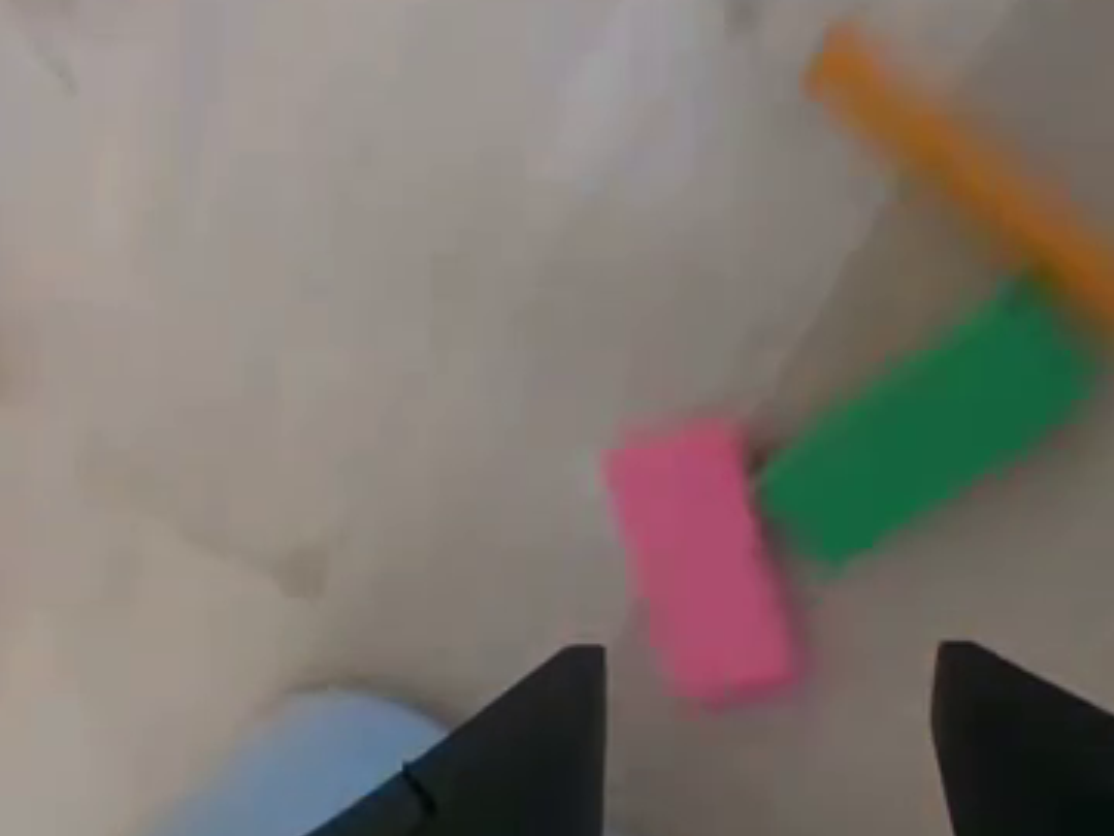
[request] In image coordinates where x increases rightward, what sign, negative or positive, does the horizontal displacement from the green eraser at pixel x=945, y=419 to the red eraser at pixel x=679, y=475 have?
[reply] negative
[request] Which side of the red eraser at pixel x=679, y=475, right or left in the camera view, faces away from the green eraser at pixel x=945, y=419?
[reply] left
